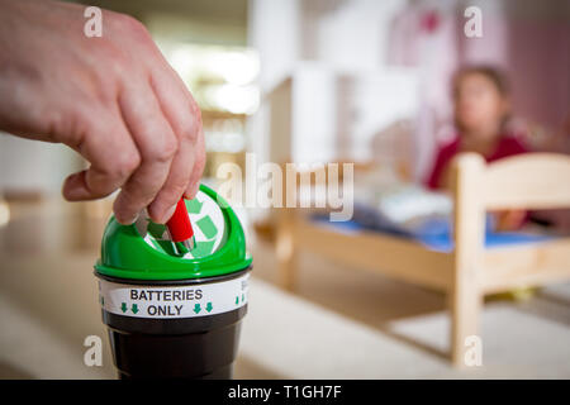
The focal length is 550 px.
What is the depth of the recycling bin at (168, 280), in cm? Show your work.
Edges: (200, 184), (200, 379)
Physical span ≈ 21.8 cm
Span in pixels = 379 − 184 = 195 px
Depth = focal length × physical span ÷ span in pixels = 550 × 21.8 ÷ 195 = 61.5 cm
